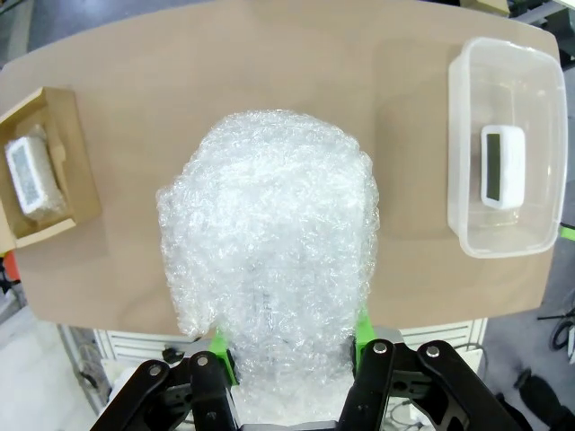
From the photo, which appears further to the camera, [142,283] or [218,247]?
[142,283]

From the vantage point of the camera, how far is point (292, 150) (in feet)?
0.393

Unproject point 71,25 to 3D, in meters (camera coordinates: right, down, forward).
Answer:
(-1.180, -1.051, 1.244)

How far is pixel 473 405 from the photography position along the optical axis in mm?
71

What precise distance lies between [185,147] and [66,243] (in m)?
0.328

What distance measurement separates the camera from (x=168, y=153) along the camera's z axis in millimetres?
505

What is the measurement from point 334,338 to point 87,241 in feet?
1.934

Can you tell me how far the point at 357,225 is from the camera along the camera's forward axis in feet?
0.378

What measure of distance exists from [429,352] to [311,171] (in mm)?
76

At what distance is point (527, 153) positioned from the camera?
477mm

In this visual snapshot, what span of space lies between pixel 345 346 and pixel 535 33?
69.2cm

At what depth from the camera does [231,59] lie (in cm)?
46.8

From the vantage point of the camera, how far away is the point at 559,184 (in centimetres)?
40.2

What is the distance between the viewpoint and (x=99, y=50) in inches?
18.10

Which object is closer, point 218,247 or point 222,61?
point 218,247

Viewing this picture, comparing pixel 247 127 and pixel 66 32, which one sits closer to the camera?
pixel 247 127

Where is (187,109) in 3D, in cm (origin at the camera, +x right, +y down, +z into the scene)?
(-16.6, -17.8, 48.8)
